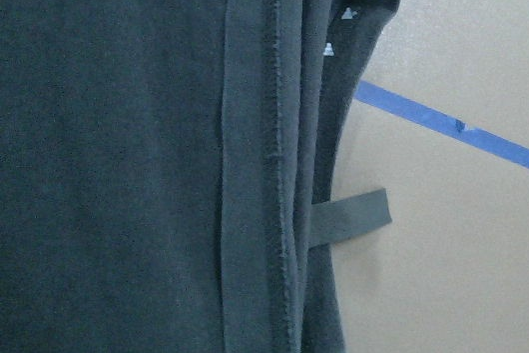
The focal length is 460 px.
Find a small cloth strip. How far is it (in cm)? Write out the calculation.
Location: (349, 217)
Endpoints: (343, 199), (352, 238)
Apparent size = sqrt((352 - 343)^2 + (238 - 199)^2) = 40 px
Real size ≈ 1.7 cm
Depth = focal length * real size / apparent size = 460 * 1.7 / 40 = 19.6 cm
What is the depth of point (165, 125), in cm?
16.6
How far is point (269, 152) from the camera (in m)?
0.172
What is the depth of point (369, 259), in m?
0.200
